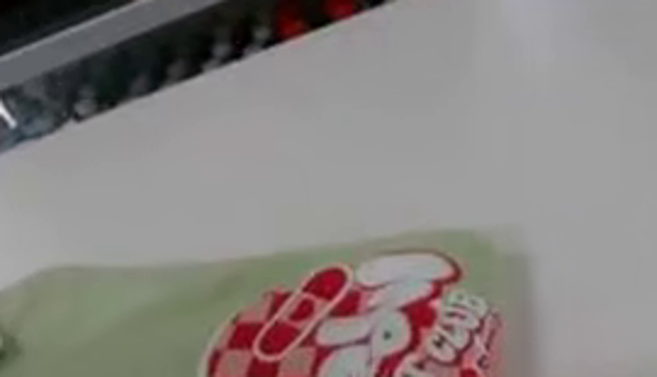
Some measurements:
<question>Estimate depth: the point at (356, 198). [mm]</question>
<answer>375</answer>
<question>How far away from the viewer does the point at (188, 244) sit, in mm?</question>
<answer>408</answer>
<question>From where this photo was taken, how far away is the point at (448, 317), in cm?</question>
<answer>26.6</answer>
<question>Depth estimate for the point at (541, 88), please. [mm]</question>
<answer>381</answer>
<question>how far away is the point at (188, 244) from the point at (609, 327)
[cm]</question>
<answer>22.4</answer>
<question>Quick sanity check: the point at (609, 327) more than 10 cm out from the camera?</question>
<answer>Yep</answer>
